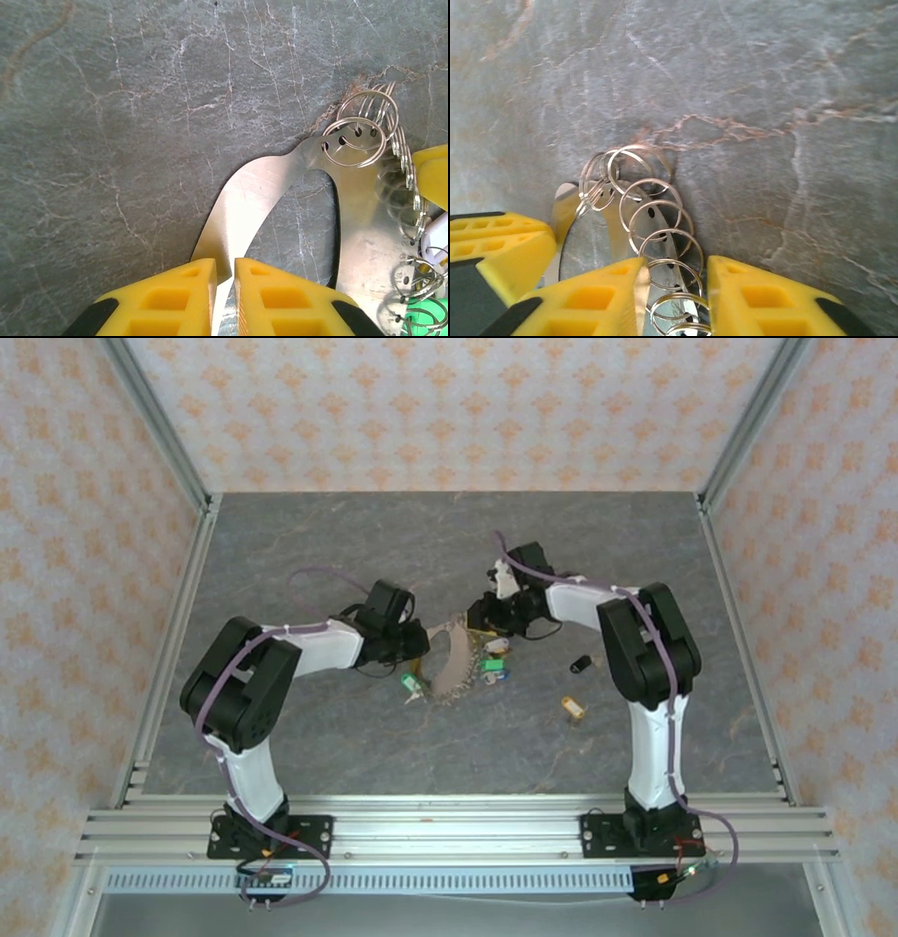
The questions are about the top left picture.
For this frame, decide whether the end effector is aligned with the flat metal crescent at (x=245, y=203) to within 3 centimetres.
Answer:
Yes.
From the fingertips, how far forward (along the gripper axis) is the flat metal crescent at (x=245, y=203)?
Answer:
Something like 15 millimetres.
